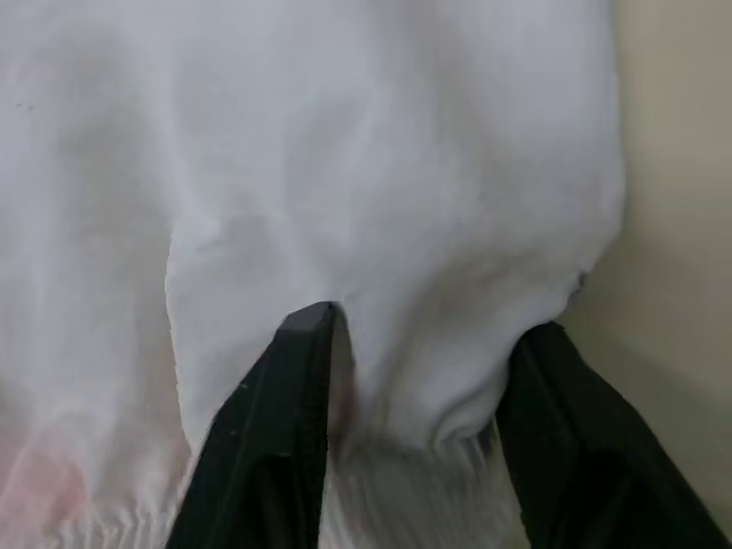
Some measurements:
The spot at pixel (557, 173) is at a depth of 7 cm.
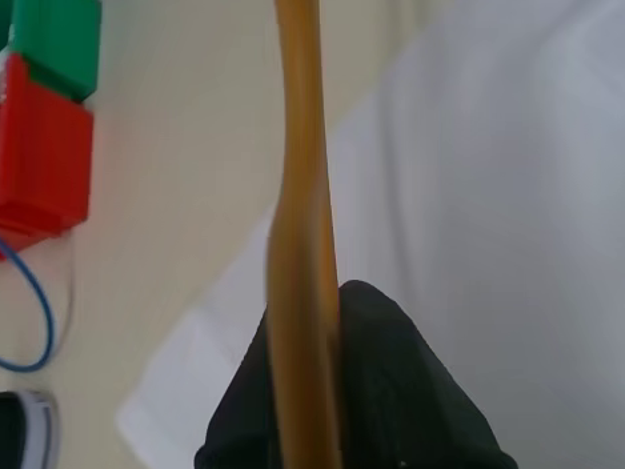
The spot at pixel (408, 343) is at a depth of 7 cm.
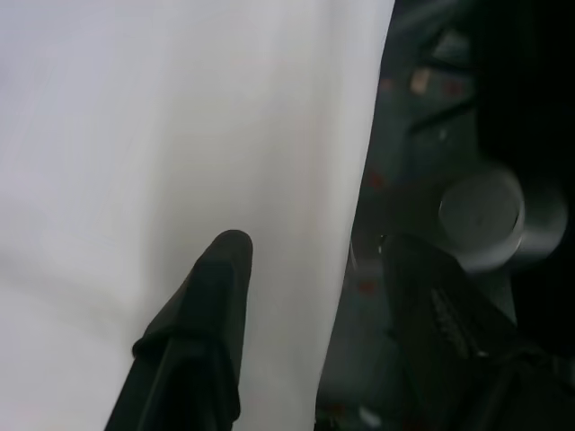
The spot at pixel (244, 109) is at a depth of 14 cm.
